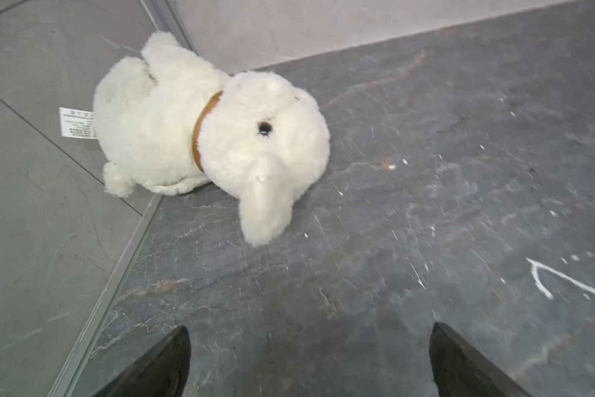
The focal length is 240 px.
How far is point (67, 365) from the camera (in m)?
0.21
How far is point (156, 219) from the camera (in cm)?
28.9
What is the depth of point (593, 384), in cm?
13.3
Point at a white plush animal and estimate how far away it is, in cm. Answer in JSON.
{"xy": [208, 131], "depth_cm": 19.8}
